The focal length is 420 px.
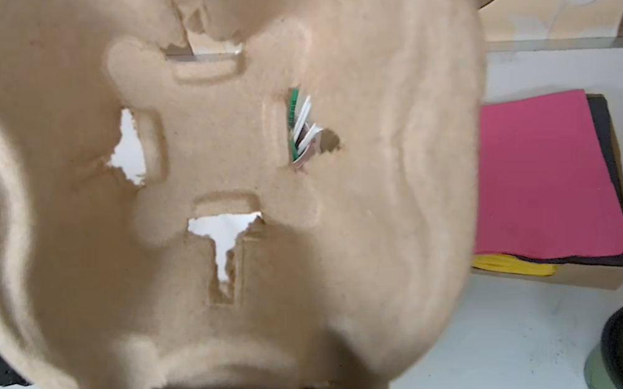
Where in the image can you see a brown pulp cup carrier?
[204,134]

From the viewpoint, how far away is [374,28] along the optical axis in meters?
0.077

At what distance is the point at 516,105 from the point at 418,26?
1.831 feet

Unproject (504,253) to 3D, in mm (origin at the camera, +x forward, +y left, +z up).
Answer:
(498, -197, -57)

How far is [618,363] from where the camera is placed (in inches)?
15.27

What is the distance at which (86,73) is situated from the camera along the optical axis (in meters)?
0.080

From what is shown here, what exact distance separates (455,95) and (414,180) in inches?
0.61

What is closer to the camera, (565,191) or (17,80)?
(17,80)

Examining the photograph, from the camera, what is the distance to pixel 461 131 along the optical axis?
0.079 meters

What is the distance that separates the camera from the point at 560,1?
0.654 metres

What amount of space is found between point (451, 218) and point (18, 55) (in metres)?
0.084

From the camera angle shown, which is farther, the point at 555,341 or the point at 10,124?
the point at 555,341

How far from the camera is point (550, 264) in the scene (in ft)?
1.618

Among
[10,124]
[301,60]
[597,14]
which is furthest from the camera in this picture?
[597,14]

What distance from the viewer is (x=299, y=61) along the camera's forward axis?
3.44 inches

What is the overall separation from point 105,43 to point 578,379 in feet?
1.774

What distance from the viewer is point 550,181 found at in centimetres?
53.0

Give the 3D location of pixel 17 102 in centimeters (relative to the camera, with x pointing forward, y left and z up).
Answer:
(6.8, 5.4, 1.6)
